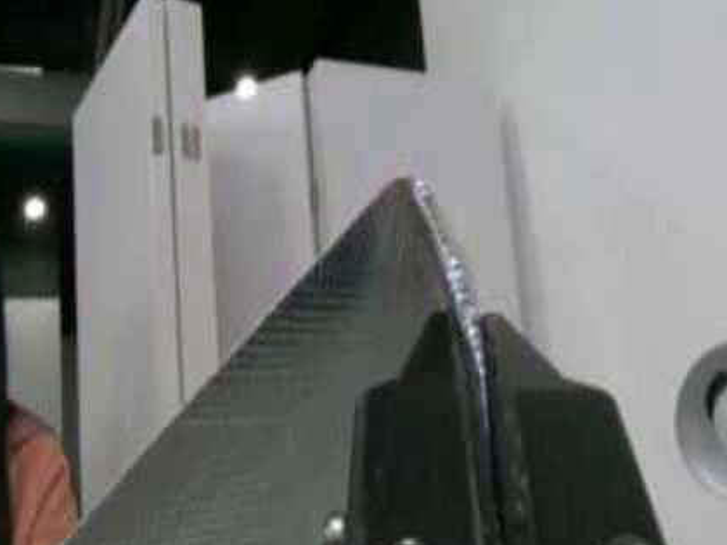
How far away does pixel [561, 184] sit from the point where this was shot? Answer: Somewhere near 5.0 ft.
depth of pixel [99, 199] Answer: That's 4.7 ft.
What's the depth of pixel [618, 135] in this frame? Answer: That's 4.5 ft.
